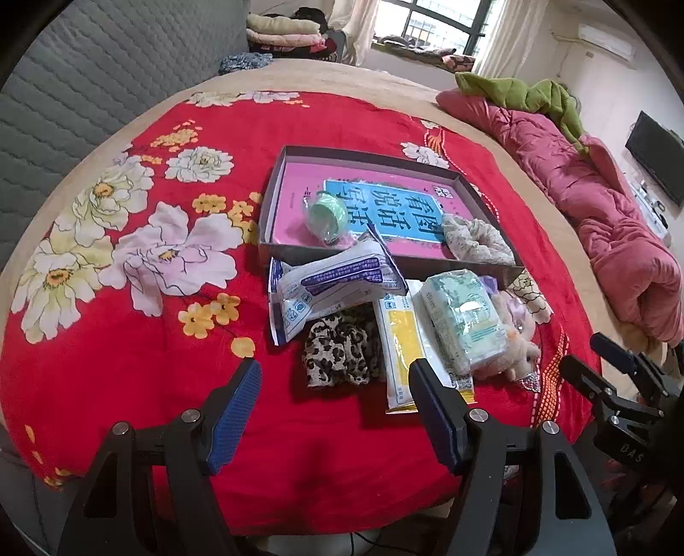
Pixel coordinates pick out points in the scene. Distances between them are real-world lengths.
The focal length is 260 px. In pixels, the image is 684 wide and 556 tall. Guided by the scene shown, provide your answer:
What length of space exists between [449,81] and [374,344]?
10.542 feet

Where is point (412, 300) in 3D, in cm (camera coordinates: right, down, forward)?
(6.0, 0.6, 20.7)

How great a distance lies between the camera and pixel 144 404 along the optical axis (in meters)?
0.147

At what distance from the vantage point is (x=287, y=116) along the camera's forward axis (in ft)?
1.495

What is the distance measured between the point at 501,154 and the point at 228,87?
951 millimetres

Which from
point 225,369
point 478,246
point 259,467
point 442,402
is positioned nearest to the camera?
point 442,402

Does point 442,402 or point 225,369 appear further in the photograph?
point 225,369

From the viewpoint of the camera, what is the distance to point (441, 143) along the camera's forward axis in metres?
0.530

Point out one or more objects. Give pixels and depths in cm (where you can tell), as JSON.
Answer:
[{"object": "floral scrunchie", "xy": [477, 240]}, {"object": "leopard scrunchie", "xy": [342, 353], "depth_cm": 17.3}, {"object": "green roll", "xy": [327, 216], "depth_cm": 24.6}, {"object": "yellow pack", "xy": [402, 347], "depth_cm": 18.0}, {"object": "shallow dark box", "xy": [450, 264]}, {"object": "green tissue pack", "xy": [464, 317], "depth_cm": 17.9}]

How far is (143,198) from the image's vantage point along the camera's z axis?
25.2 cm

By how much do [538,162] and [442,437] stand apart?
100.3cm

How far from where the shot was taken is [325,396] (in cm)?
18.4

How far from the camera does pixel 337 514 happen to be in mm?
137

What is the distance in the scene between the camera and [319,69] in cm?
96.9

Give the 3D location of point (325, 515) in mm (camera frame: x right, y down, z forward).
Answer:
(-8, 155, 135)

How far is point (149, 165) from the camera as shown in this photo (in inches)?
11.12

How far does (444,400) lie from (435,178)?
422mm

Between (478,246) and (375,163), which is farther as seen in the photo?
(375,163)
